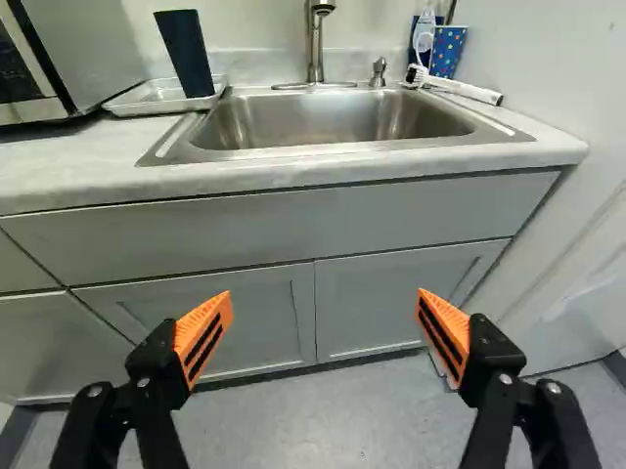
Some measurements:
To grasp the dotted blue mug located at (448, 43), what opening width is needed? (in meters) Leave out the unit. 0.073
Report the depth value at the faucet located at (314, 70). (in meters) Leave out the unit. 0.618
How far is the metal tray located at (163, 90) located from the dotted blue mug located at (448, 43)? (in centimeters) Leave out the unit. 77.8
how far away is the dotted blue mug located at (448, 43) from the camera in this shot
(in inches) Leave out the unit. 23.1
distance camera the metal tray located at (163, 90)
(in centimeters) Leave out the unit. 64.4
